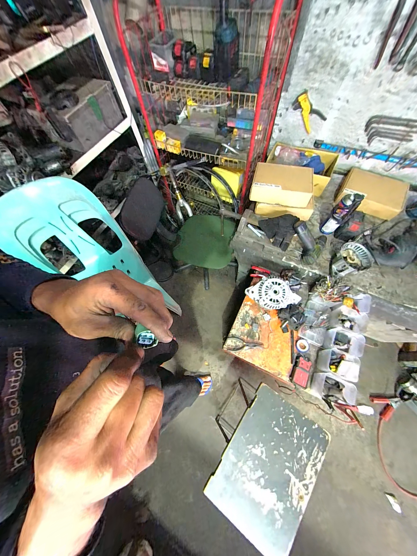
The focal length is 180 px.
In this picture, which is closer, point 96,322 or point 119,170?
point 96,322

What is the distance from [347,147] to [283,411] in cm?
128.4

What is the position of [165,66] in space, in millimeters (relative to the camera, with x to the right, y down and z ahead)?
(-214, -1066, 907)

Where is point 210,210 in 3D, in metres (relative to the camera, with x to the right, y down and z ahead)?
(0.022, -0.648, 1.725)

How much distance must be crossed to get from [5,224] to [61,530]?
0.93 m

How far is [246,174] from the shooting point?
1.14 metres

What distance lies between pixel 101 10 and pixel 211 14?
0.67 meters

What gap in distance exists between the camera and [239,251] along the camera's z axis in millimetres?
938

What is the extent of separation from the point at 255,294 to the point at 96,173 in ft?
4.04

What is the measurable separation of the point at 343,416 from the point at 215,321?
980 millimetres

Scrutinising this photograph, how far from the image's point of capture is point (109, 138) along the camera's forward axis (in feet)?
3.25

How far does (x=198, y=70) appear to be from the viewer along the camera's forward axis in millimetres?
895

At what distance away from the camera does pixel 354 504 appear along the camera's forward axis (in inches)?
38.63

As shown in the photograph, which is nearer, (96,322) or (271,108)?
(96,322)

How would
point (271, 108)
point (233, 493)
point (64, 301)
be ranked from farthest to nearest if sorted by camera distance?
point (271, 108)
point (233, 493)
point (64, 301)

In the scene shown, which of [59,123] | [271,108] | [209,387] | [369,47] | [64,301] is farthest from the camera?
[209,387]

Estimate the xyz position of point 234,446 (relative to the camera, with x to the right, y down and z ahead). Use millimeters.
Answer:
(92, 594, 642)

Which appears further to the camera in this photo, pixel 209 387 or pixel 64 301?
pixel 209 387

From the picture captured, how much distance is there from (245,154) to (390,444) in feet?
6.12

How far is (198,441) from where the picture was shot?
3.585ft

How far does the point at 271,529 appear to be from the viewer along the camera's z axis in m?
0.57

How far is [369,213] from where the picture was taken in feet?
3.06

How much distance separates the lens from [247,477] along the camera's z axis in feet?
1.99
